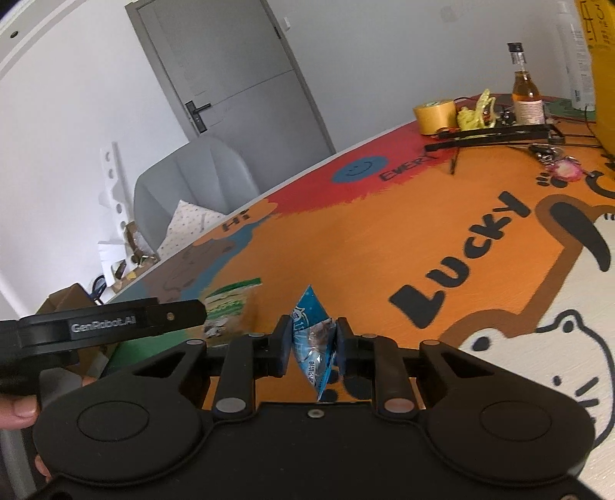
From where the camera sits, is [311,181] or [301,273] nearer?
[301,273]

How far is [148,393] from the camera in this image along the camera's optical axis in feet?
0.179

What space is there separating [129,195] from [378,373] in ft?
6.445

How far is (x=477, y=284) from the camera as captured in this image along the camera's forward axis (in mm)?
177

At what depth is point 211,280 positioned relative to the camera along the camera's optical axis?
1.111 ft

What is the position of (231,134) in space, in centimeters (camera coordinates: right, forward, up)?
(-53.7, 169.1, 76.8)

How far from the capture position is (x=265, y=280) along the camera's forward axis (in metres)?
0.290

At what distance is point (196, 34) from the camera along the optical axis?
1.321 m

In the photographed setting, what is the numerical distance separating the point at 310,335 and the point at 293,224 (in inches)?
9.98

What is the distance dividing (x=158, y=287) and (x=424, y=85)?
3.378 feet

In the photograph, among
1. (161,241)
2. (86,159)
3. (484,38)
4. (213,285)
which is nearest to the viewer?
(213,285)

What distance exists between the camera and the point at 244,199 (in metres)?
0.987

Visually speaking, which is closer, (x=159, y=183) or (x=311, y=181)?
(x=311, y=181)

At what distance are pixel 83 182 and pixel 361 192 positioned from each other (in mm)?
1926

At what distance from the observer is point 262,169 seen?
185.6 centimetres

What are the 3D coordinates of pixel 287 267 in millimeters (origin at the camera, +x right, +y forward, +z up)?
(-28, 293, -13)

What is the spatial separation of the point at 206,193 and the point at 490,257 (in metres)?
1.001

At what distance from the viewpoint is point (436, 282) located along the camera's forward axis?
0.197 meters

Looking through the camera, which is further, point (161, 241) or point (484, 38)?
point (161, 241)

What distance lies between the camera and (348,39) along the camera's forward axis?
104.3cm

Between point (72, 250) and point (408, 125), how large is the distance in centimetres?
215.4

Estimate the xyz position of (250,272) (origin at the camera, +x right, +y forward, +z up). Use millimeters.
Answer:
(-72, 313, -21)

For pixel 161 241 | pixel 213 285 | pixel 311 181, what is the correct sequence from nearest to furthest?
1. pixel 213 285
2. pixel 311 181
3. pixel 161 241
